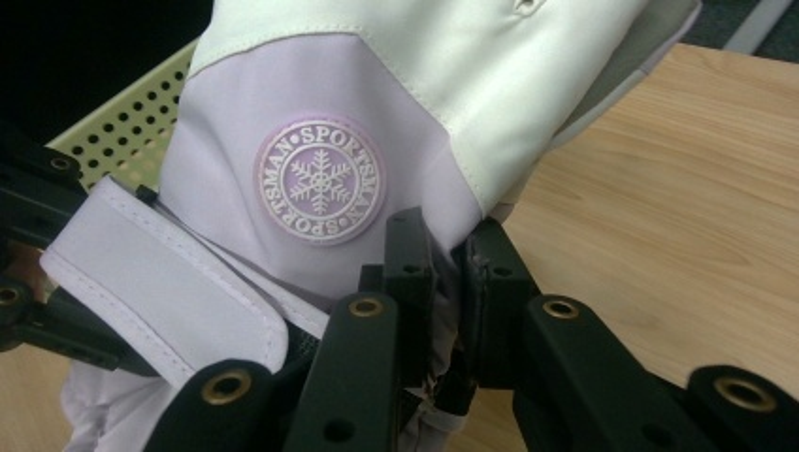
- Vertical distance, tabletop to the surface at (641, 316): 0.0 centimeters
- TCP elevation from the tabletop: 14.6 centimeters
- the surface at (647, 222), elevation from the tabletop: 0.0 centimeters
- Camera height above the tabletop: 24.2 centimeters
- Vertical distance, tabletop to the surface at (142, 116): 4.9 centimeters
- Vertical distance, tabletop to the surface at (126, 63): 2.1 centimeters
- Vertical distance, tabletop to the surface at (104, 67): 2.9 centimeters
